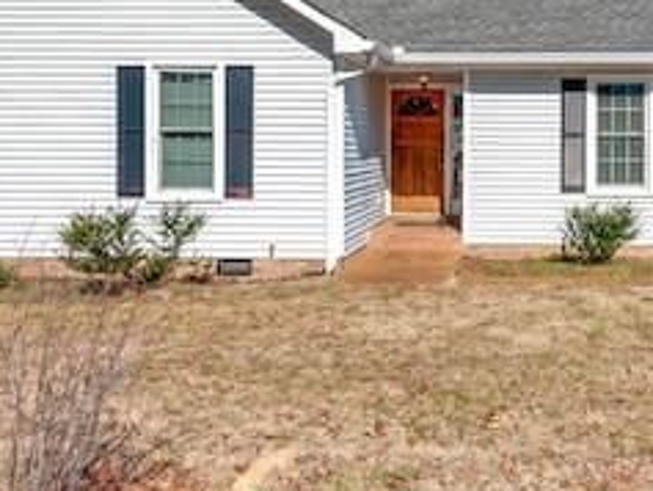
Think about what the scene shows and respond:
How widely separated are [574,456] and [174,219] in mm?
7363

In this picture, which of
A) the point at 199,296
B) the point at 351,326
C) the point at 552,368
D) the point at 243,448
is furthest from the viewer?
the point at 199,296

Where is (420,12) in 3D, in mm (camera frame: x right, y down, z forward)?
(1531, -3801, 14671)

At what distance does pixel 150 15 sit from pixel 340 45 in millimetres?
2525

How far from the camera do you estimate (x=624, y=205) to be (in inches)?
503

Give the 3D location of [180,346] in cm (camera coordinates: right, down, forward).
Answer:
(-128, 89, 894)

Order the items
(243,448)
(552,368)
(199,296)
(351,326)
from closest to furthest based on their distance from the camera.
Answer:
(243,448)
(552,368)
(351,326)
(199,296)

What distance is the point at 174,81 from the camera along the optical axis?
481 inches

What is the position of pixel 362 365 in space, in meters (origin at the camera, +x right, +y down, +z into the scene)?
(0.33, 0.98, 7.93)

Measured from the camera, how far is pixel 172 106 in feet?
40.3

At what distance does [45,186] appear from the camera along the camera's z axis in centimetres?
1267

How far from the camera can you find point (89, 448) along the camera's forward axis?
17.3ft

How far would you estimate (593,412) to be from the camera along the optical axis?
255 inches

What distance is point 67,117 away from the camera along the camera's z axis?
1251cm

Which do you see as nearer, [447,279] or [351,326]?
[351,326]

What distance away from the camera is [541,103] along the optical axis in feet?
43.2

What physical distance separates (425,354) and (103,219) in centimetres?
556

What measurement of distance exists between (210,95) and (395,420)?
6.69 m

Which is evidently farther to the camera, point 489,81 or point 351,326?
point 489,81

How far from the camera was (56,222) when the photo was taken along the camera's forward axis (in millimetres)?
12660

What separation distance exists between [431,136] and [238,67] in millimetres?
4907

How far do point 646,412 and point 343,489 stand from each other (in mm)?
2321
